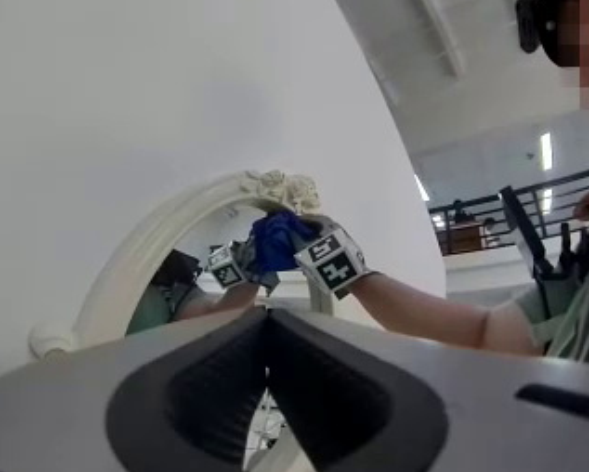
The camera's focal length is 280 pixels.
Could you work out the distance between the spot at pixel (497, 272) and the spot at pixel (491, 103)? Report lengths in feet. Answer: 11.7
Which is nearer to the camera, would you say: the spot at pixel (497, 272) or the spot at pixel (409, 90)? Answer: spot at pixel (497, 272)
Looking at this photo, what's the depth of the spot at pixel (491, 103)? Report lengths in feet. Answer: 15.4
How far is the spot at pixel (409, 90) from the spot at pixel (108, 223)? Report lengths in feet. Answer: 21.1
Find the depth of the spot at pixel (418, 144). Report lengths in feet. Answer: 18.2
